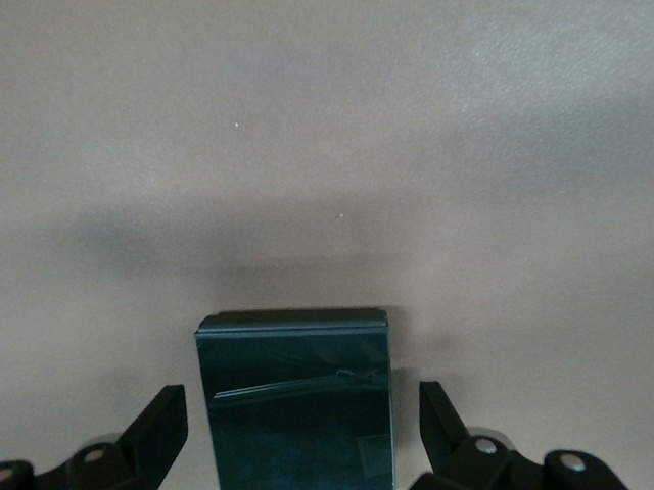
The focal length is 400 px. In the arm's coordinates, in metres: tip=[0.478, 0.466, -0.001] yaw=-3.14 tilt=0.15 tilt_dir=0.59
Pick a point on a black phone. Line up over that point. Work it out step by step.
Black phone: pixel (296, 388)
Where the gripper would land: (303, 390)
Offset right in the image ~ 0.003 m
Offset up in the image ~ 0.015 m
Image right, in the arm's axes = (cos(yaw), sin(yaw)) = (cos(-3.14), sin(-3.14)) = (-1.000, -0.002)
Image up, in the arm's axes = (-sin(yaw), cos(yaw)) = (0.002, -1.000)
Move = offset right * image right + offset up * image up = 0.003 * (-1.000, -0.002) + 0.015 * (0.002, -1.000) = (-0.003, -0.015) m
Target = tip + move = (0.478, 0.466) + (-0.003, -0.015) = (0.475, 0.451) m
Length of the move = sqrt((-0.003)**2 + (-0.015)**2) = 0.015 m
Lined up before the move (within 0.02 m)? 0.015 < 0.02, so yes
